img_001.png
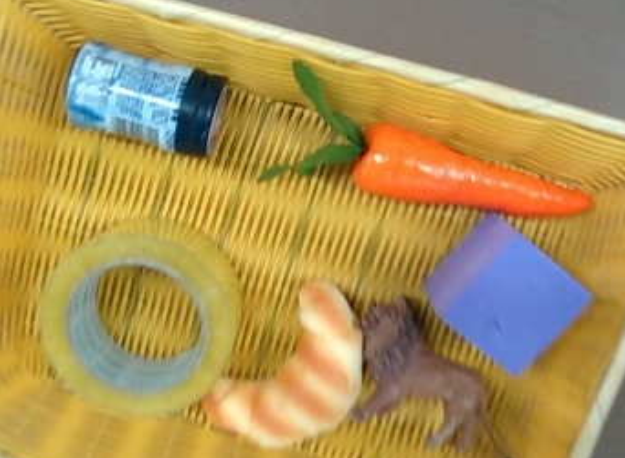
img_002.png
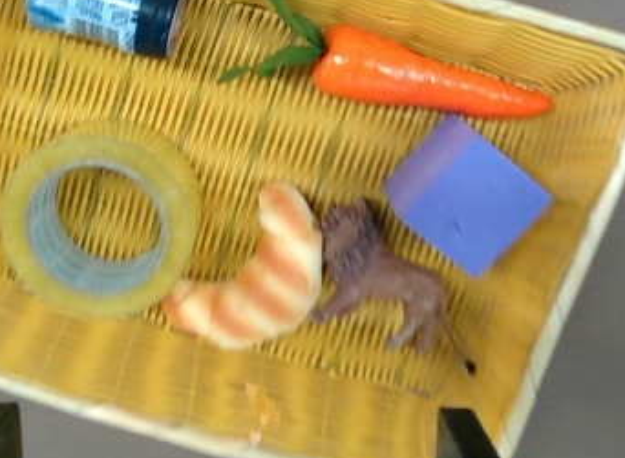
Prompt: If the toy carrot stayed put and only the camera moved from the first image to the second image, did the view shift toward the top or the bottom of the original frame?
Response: The bottom

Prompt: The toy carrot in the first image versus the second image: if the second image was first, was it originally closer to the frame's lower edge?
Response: No

